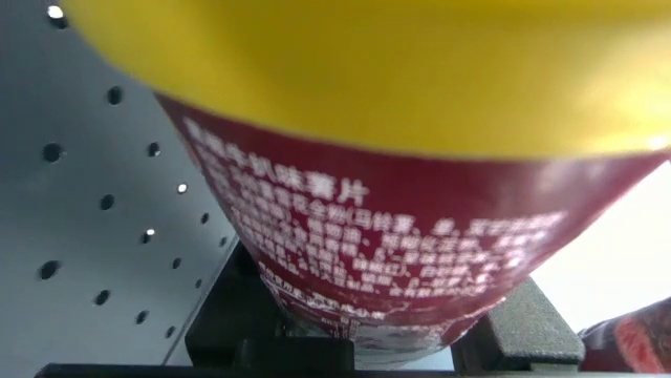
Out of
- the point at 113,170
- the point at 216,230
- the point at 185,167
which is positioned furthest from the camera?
the point at 216,230

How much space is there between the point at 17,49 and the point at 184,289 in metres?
0.116

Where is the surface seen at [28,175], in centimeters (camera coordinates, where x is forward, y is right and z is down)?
(8.6, -7.9, -0.4)

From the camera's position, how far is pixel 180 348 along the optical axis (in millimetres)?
171

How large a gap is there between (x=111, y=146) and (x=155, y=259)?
53mm

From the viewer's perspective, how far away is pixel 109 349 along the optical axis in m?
0.126

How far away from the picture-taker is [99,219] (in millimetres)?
109

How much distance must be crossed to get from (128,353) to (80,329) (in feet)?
0.102

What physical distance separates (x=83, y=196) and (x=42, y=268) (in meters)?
0.022

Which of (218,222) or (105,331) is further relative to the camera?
(218,222)

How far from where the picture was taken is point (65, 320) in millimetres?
106

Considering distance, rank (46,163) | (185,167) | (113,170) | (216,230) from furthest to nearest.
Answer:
1. (216,230)
2. (185,167)
3. (113,170)
4. (46,163)

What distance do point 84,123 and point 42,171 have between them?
0.017m

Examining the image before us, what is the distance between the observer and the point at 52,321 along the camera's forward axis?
10.2cm

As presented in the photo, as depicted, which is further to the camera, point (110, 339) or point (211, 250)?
point (211, 250)

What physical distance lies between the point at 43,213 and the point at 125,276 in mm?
42

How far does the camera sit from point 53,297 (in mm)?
100

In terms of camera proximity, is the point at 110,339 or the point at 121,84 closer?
the point at 121,84

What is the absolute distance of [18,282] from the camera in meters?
0.090

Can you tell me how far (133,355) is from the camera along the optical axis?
139 millimetres

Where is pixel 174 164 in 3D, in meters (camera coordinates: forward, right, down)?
(0.137, -0.065, -0.011)

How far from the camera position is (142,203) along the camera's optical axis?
4.91 inches

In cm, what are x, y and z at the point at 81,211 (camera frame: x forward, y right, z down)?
(10.3, -7.8, 0.6)
